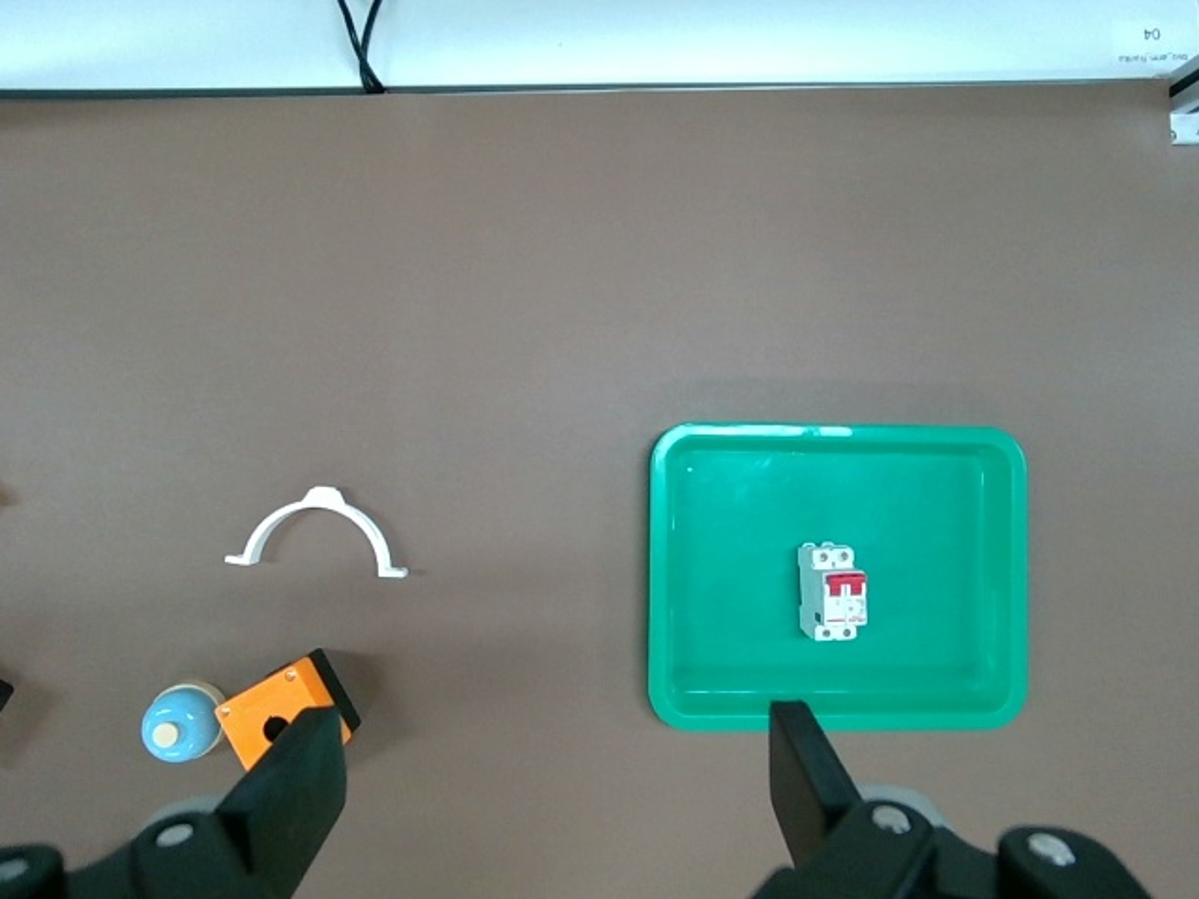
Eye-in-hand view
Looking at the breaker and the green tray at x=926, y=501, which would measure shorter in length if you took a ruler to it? The breaker.
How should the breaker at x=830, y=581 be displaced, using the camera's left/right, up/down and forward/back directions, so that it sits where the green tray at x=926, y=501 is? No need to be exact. Right 11 cm, then up 6 cm, then forward 7 cm.
